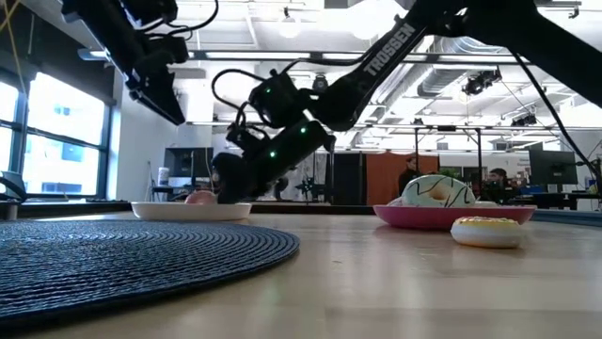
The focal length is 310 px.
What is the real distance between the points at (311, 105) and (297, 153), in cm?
7.2
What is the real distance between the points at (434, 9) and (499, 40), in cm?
10.6
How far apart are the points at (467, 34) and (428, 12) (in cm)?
8.9
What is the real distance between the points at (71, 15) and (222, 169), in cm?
31.6
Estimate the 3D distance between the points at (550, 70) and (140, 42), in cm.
59.3
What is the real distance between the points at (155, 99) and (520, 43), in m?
0.53
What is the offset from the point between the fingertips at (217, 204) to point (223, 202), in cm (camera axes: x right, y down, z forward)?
1.3, -0.5, -1.5
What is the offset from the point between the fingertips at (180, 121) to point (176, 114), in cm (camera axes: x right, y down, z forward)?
0.4, -0.8, -2.5
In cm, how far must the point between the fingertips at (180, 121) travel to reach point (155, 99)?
6.0
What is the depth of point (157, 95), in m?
0.48
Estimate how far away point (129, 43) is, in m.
0.46
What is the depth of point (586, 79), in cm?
38.9
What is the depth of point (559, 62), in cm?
39.9
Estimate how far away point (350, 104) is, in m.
0.44
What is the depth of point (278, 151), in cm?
45.8
